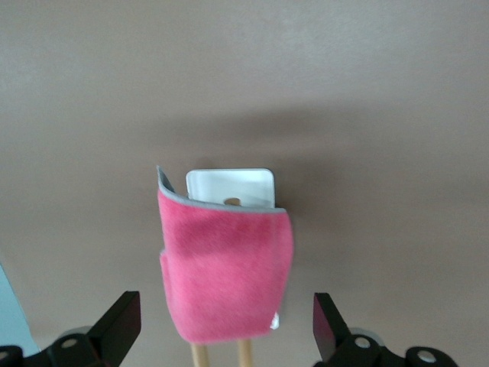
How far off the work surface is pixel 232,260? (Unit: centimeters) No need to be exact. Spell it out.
twelve centimetres
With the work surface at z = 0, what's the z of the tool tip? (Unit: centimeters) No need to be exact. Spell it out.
twenty centimetres
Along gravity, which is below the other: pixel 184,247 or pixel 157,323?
pixel 157,323
